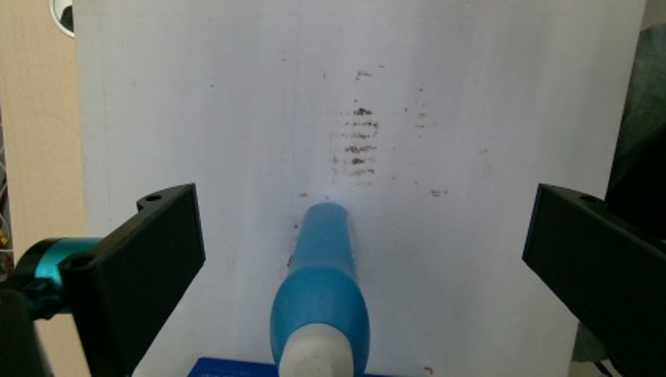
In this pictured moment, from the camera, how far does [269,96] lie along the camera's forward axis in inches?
12.32

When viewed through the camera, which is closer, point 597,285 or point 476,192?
point 597,285

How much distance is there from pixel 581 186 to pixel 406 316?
0.694 feet

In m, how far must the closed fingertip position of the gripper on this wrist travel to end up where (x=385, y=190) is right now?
0.217

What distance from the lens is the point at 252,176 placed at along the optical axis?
32.6 cm

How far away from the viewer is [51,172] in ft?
1.132

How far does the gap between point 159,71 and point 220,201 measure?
13.2 centimetres

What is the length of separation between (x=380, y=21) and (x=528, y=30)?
131 millimetres

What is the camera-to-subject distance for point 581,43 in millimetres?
300

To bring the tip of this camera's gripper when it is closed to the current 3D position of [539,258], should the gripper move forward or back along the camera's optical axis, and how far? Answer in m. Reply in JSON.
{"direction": "back", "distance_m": 0.020}

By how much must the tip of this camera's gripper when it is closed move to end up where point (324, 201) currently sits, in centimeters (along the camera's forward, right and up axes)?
(21.6, -1.8, -0.5)

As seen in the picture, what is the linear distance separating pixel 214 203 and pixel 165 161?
0.200 feet

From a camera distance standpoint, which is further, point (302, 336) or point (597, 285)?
point (302, 336)

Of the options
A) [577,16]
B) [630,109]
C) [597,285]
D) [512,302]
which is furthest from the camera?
[630,109]

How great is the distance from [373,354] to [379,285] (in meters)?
0.078

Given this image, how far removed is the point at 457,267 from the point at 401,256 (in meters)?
0.058

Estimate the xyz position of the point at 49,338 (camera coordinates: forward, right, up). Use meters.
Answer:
(0.370, -0.310, -0.164)

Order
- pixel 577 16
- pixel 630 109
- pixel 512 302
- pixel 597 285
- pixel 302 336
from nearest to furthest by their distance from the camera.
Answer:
pixel 597 285 < pixel 302 336 < pixel 577 16 < pixel 512 302 < pixel 630 109

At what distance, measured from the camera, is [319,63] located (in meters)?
0.307

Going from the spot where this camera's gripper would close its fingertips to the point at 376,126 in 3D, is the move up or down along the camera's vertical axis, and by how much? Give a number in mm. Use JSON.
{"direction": "up", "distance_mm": 65}

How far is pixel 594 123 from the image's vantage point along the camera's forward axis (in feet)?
1.021

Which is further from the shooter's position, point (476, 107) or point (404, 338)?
point (404, 338)

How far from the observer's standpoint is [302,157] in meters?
0.323

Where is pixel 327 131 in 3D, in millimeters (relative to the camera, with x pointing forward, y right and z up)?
(317, -5, 53)

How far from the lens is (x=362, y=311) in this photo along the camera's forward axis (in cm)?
17.3

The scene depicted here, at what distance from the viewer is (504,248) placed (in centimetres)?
33.4

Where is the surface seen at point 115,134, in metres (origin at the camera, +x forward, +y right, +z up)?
(0.322, -0.207, 0.052)
